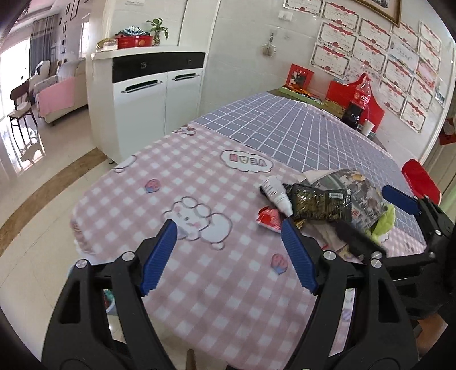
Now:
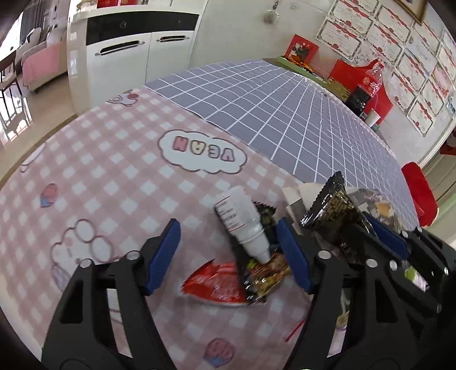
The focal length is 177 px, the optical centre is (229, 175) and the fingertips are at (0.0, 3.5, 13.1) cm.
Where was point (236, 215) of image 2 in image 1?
[272, 187]
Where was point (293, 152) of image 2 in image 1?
[301, 160]
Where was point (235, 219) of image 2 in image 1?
[272, 189]
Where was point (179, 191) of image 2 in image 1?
[240, 180]
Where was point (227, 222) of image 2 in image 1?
[268, 193]
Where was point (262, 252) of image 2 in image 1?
[287, 208]
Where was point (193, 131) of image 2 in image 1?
[238, 150]
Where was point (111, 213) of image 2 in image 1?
[204, 192]
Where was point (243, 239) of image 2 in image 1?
[277, 201]
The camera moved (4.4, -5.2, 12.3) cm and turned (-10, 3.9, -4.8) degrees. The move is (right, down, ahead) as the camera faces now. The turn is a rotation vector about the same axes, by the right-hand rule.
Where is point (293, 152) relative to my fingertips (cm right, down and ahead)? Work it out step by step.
In image 1: (301, 160)
Lens distortion: small
With the camera's turn undone = (301, 160) rotated by (10, -3.9, 4.8) degrees = (291, 135)
Disparity in y = 135 − 152 = -17 px
Pixels from centre = 135 − 175 = -40 px
Depth = (focal length × move down − pixels from centre × move ahead) / disparity = (177 × (-5.2) − (-40) × 12.3) / (-17) = (-920.4 − (-492)) / (-17) = -428.4 / (-17) = 25.2 cm
Right of the camera ≈ 9.7 cm
Down from the camera ≈ -3.4 cm
From the fingertips = (right, down, depth) − fingertips = (9.7, -3.4, 25.2) − (0.0, 3.5, 13.1) = (9.7, -6.9, 12.1) cm
Between the fingers? no
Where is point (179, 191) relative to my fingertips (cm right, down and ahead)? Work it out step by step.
In image 1: (240, 180)
Lens distortion: small
With the camera's turn undone = (240, 180) rotated by (10, -3.9, 4.8) degrees = (229, 149)
Disparity in x = 229 − 179 = 50 px
Pixels from centre = 229 − 229 = 0 px
Depth = (focal length × move right − pixels from centre × move ahead) / disparity = (177 × 4.4 − 0 × 12.3) / 50 = (778.8 − 0) / 50 = 778.8 / 50 = 15.6 cm
Right of the camera ≈ -4.6 cm
Down from the camera ≈ 1.4 cm
From the fingertips = (right, down, depth) − fingertips = (-4.6, 1.4, 15.6) − (0.0, 3.5, 13.1) = (-4.6, -2.1, 2.5) cm
Between the fingers? no
